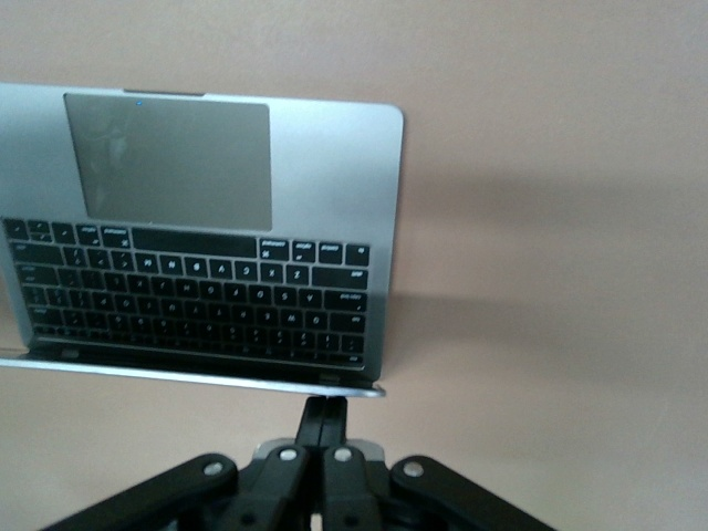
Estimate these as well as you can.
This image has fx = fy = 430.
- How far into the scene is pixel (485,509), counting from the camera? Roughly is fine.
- 94 mm
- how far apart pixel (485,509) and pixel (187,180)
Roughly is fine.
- 270 mm
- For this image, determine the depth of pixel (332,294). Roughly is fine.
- 316 mm
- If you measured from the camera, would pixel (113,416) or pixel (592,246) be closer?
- pixel (592,246)
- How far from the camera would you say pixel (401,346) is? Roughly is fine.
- 339 mm
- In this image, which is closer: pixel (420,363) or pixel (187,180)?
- pixel (187,180)
